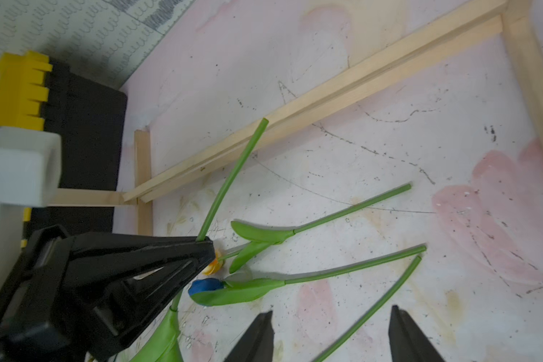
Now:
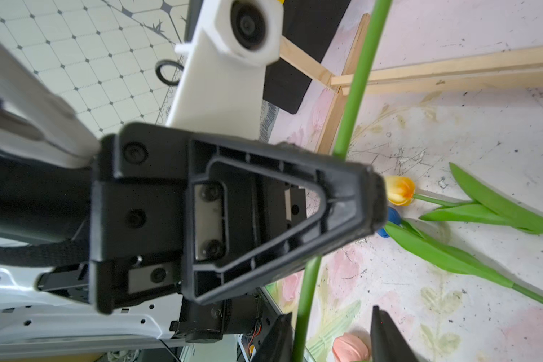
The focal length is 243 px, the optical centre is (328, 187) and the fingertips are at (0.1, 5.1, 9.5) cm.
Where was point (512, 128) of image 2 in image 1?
[252, 181]
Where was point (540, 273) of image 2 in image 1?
[294, 264]
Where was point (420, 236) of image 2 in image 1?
[232, 287]
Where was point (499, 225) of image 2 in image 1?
[268, 247]
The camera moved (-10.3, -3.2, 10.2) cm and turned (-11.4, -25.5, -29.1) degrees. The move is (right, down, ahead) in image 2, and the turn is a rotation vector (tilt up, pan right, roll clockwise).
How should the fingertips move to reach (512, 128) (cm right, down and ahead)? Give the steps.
Same point in image 1: (252, 181)
Lens distortion: small
Corrected for the turn = (252, 181) rotated by (11.4, 25.5, 29.1) degrees = (383, 125)
Parallax in x = 383 - 512 = -129 px
Pixels from centre = 383 - 328 = 55 px
Depth = (focal length * move right - pixels from centre * move ahead) / parallax = (243 * (-10.3) - 55 * 10.2) / (-129) = (-2502.9 - 561) / (-129) = -3063.9 / (-129) = 23.8 cm
Right of the camera ≈ 18.1 cm
Down from the camera ≈ -5.4 cm
From the fingertips = (right, down, depth) - fingertips = (18.1, -5.4, 23.8) - (0.1, 5.1, 9.5) = (18.0, -10.5, 14.3) cm
Between the fingers? no
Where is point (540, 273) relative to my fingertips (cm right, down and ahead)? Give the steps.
Same point in image 1: (294, 264)
Lens distortion: small
Corrected for the turn = (294, 264) rotated by (11.4, 25.5, 29.1) degrees = (379, 217)
Parallax in x = 379 - 540 = -161 px
Pixels from centre = 379 - 328 = 51 px
Depth = (focal length * move right - pixels from centre * move ahead) / parallax = (243 * (-10.3) - 51 * 10.2) / (-161) = (-2502.9 - 520.2) / (-161) = -3023.1 / (-161) = 18.8 cm
Right of the camera ≈ 16.5 cm
Down from the camera ≈ 6.3 cm
From the fingertips = (right, down, depth) - fingertips = (16.5, 6.3, 18.8) - (0.1, 5.1, 9.5) = (16.4, 1.2, 9.3) cm
Between the fingers? no
